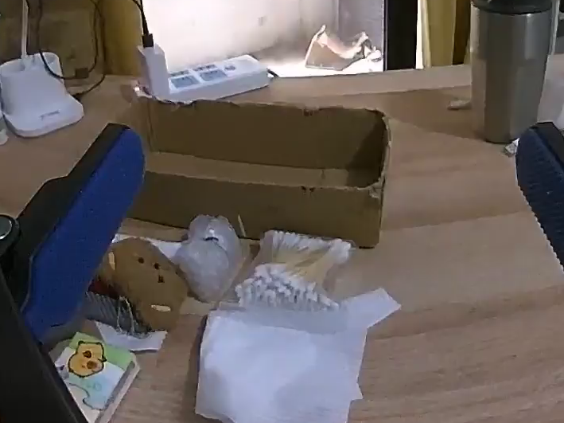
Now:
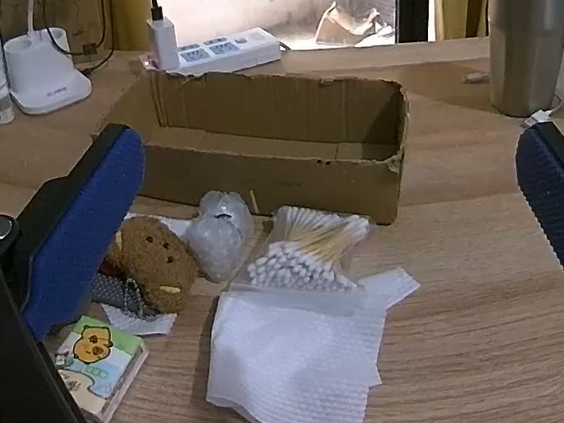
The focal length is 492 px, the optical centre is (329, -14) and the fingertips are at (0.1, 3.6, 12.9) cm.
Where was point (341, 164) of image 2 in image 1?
[325, 190]
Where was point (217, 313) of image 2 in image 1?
[206, 331]
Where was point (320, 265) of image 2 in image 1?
[304, 286]
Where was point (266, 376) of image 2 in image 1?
[253, 391]
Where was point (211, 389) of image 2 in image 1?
[200, 403]
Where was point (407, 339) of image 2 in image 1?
[388, 356]
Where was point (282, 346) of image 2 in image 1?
[268, 363]
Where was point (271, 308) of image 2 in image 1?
[257, 327]
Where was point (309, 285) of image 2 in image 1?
[294, 305]
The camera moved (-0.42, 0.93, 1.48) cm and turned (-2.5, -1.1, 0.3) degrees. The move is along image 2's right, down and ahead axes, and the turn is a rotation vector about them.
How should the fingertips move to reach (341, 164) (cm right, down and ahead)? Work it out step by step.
In image 1: (325, 190)
Lens distortion: too large to triangulate
Depth by eye ≈ 32.8 cm
Right of the camera ≈ 0.8 cm
Down from the camera ≈ 12.4 cm
From the fingertips = (right, down, depth) − fingertips = (0.8, 12.4, 32.8) − (0.1, 3.6, 12.9) = (0.7, 8.8, 19.9) cm
Between the fingers? no
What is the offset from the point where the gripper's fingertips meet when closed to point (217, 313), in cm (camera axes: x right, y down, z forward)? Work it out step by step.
In image 1: (206, 331)
Lens distortion: too large to triangulate
Depth by eye ≈ 24.9 cm
Right of the camera ≈ -6.9 cm
Down from the camera ≈ 20.2 cm
From the fingertips = (right, down, depth) − fingertips = (-6.9, 20.2, 24.9) − (0.1, 3.6, 12.9) = (-7.0, 16.6, 12.0) cm
Between the fingers? no
